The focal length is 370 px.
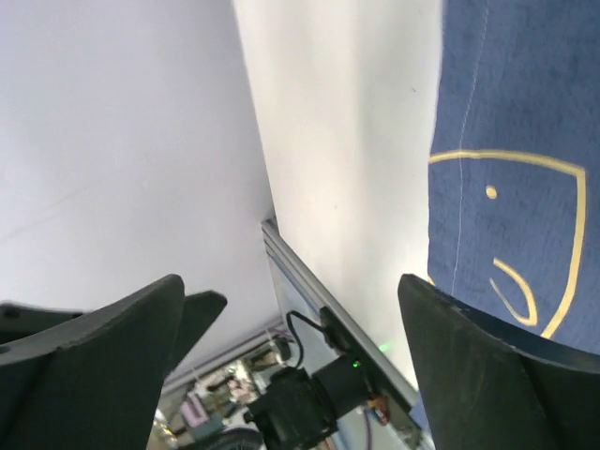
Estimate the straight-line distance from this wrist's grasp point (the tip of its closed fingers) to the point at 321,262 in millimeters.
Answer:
326

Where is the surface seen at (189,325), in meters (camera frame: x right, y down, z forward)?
(-0.064, 0.057, 0.214)

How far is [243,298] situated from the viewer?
748 mm

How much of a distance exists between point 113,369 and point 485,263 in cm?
19.5

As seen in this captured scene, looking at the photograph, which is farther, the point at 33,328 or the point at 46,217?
the point at 46,217

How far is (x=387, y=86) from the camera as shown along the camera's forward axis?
0.746 ft

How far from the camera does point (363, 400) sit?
457mm

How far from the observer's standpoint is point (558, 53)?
0.439 feet

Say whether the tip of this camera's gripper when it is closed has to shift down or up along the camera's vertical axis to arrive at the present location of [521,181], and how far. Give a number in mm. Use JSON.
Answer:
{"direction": "up", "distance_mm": 42}

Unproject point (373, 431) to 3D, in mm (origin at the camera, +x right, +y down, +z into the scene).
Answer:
(113, 311, 557)

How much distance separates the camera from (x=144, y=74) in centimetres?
44.8

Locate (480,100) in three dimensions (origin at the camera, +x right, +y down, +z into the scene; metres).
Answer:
(0.085, -0.060, 0.171)

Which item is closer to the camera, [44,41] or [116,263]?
[44,41]

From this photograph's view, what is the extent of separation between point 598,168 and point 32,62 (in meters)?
0.497

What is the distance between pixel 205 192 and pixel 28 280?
0.903ft

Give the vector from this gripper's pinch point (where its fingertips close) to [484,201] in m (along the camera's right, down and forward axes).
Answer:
(0.101, -0.034, 0.044)

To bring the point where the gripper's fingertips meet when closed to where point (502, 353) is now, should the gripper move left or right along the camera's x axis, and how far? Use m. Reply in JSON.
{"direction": "right", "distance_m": 0.046}

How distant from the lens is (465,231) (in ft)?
0.703

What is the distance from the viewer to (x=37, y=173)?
448mm

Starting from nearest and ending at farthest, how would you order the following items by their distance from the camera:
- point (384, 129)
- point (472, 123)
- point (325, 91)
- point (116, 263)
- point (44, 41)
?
point (472, 123) < point (384, 129) < point (325, 91) < point (44, 41) < point (116, 263)

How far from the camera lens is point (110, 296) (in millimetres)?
590

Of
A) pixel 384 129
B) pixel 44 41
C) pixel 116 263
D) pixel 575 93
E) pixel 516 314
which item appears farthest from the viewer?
pixel 116 263

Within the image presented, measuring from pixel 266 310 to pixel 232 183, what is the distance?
12.96 inches

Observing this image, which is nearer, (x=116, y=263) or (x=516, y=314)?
(x=516, y=314)

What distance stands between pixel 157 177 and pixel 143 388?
464 millimetres

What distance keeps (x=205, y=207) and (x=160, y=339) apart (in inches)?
19.37

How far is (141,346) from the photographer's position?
10.6 centimetres
